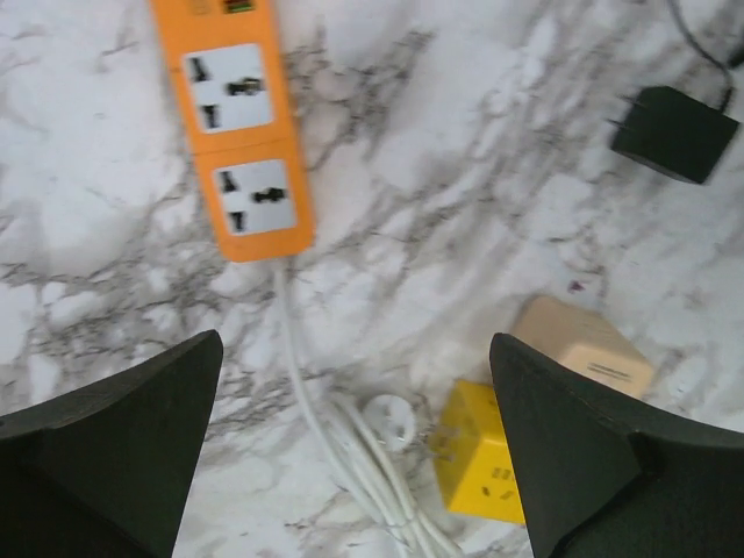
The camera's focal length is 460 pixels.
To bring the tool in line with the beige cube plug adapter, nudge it right.
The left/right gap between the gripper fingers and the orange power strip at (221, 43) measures 60 mm to the left.
